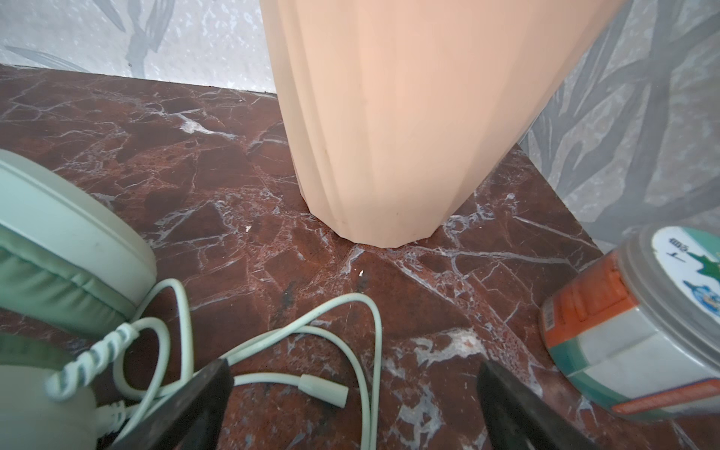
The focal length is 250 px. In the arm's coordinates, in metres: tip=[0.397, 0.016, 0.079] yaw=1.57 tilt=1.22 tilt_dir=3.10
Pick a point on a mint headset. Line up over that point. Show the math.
Mint headset: pixel (78, 270)
Spot straight below the gripper: (335, 408)
Offset right in the image: about -0.111 m
Offset up in the image: about 0.033 m
Image right, in the arm's axes = (cos(yaw), sin(yaw)) = (cos(1.57), sin(1.57)) = (0.001, 1.000)
Image up, in the arm's axes = (-sin(yaw), cos(yaw)) = (-1.000, 0.001)
Move = offset right * image right + offset up * image up = -0.111 * (0.001, 1.000) + 0.033 * (-1.000, 0.001) = (-0.033, -0.111) m
Target = tip + move = (0.397, 0.016) + (-0.033, -0.111) = (0.364, -0.095) m
Distance to move = sqrt((-0.033)^2 + (-0.111)^2) = 0.116 m
Lined up before the move (within 0.02 m)? 0.116 >= 0.02, so no
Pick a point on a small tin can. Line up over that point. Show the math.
Small tin can: pixel (631, 324)
Spot straight below the gripper: (335, 408)
Offset right in the image: about 0.152 m
Offset up in the image: about 0.028 m
Image right, in the arm's axes = (cos(yaw), sin(yaw)) = (cos(1.57), sin(1.57)) = (0.001, 1.000)
Image up, in the arm's axes = (-sin(yaw), cos(yaw)) = (-1.000, 0.001)
Move = offset right * image right + offset up * image up = 0.152 * (0.001, 1.000) + 0.028 * (-1.000, 0.001) = (-0.028, 0.152) m
Target = tip + move = (0.397, 0.016) + (-0.028, 0.152) = (0.369, 0.168) m
Distance to move = sqrt((-0.028)^2 + 0.152^2) = 0.155 m
Lined up before the move (within 0.02 m)? 0.155 >= 0.02, so no
